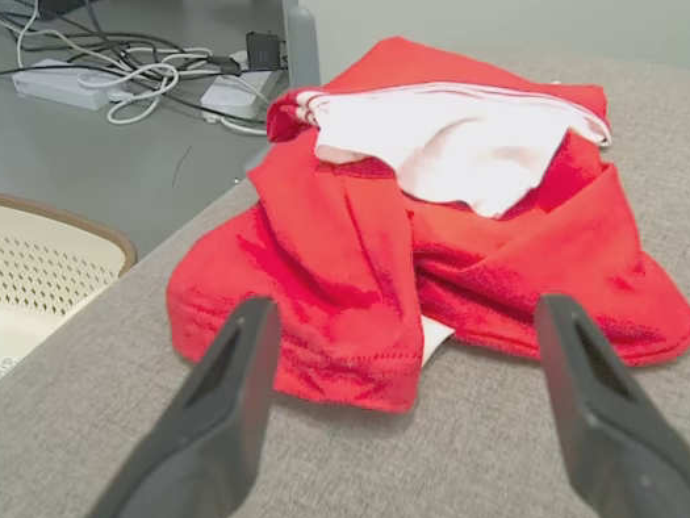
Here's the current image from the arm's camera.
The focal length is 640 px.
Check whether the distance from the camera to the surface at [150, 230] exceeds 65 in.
no
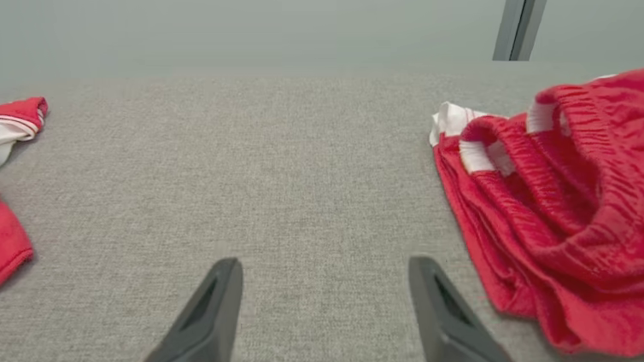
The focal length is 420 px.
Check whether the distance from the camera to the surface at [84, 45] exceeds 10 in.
yes
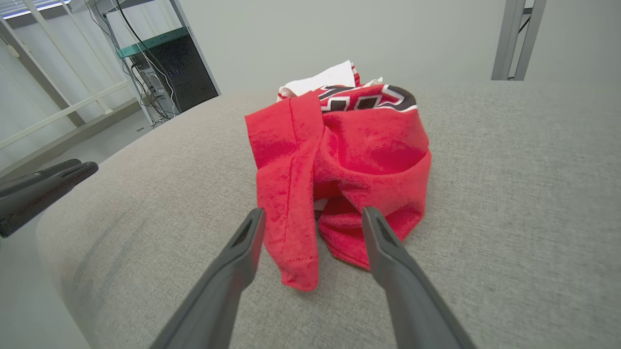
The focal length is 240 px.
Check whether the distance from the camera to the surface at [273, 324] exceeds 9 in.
no
